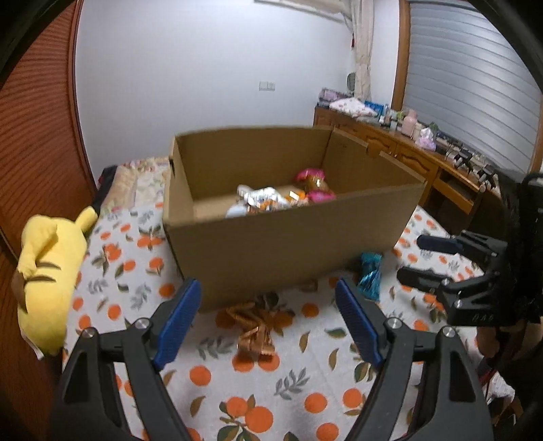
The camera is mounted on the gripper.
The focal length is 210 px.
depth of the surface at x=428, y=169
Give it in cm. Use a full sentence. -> The surface at x=428, y=169 appears at a camera distance of 105.6 centimeters.
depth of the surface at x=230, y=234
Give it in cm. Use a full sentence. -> The surface at x=230, y=234 appears at a camera distance of 14.2 centimeters.
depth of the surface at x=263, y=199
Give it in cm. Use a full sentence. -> The surface at x=263, y=199 appears at a camera distance of 33.4 centimeters.
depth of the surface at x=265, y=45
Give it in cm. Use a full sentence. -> The surface at x=265, y=45 appears at a camera distance of 145.9 centimeters.
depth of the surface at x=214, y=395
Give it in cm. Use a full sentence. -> The surface at x=214, y=395 appears at a camera distance of 13.4 centimeters.
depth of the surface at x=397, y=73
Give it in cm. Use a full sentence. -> The surface at x=397, y=73 appears at a camera distance of 128.5 centimeters.
